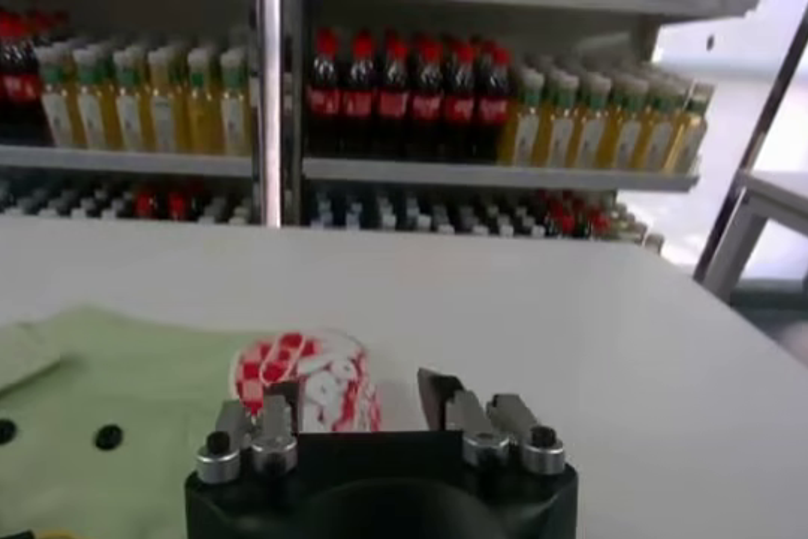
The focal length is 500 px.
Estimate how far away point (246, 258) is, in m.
0.497
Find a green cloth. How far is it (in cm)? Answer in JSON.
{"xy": [72, 373], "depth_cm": 33.7}
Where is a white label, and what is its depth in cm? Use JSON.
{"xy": [89, 105], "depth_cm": 101.2}
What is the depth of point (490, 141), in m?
1.081
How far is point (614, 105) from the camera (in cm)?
104.8
